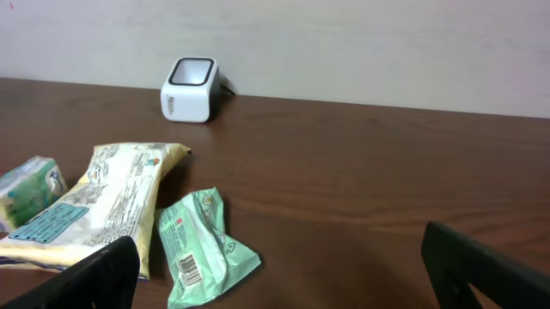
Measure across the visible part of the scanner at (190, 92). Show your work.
Real span ≈ 12.1 cm
Edges: (190, 57), (190, 121)
Apparent span = 121 - 57 = 64 px
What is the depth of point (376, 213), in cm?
31.6
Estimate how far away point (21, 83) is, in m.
0.644
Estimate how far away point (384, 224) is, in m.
0.303
